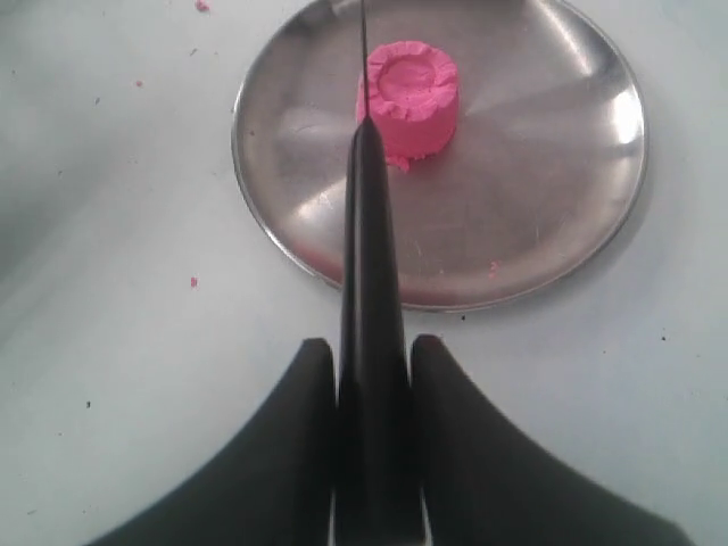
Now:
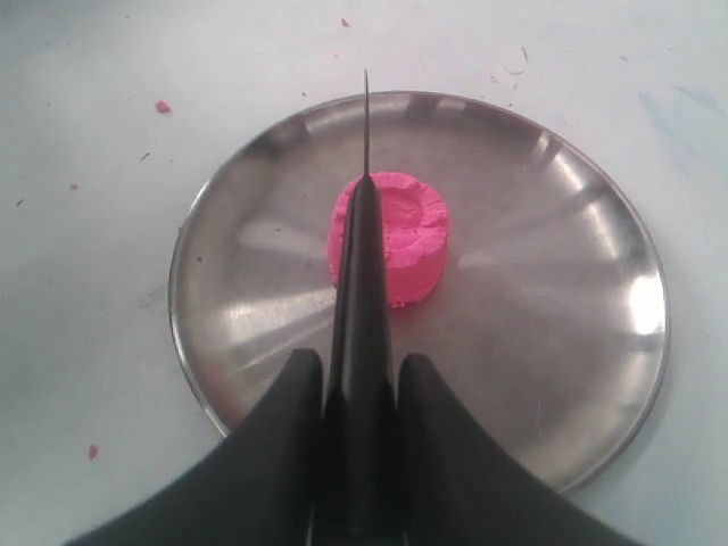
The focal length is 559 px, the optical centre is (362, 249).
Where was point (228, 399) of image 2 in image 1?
[290, 236]
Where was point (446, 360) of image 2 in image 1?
[462, 194]
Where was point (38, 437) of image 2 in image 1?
[149, 274]
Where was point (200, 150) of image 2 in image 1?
[240, 41]
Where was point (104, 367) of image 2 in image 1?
[190, 222]
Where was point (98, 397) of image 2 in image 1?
[189, 243]
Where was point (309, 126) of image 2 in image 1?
[335, 7]
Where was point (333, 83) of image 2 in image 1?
out of view
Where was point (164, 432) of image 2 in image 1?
[244, 264]
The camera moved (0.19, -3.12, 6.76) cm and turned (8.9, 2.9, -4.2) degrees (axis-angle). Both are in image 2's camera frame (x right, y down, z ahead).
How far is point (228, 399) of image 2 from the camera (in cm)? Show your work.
Match in image 1: (290, 236)
Lens distortion: small
Without the rotation = (290, 236) rotated by (-8.9, -2.9, 4.2) degrees = (258, 317)
Shift in y = 317 - 399 = -82 px
Pixels from centre = 317 - 249 = 68 px
Depth = (focal length × move down - pixels from centre × move ahead) / shift = (559 × (-3.12) - 68 × 6.76) / (-82) = (-1744.08 - 459.68) / (-82) = -2203.76 / (-82) = 26.9 cm
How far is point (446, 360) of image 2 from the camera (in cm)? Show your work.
Match in image 1: (462, 194)
Lens distortion: small
Without the rotation = (462, 194) rotated by (-8.9, -2.9, 4.2) degrees = (433, 287)
Shift in y = 287 - 360 = -73 px
Pixels from centre = 287 - 249 = 38 px
Depth = (focal length × move down - pixels from centre × move ahead) / shift = (559 × (-3.12) - 38 × 6.76) / (-73) = (-1744.08 - 256.88) / (-73) = -2000.96 / (-73) = 27.4 cm
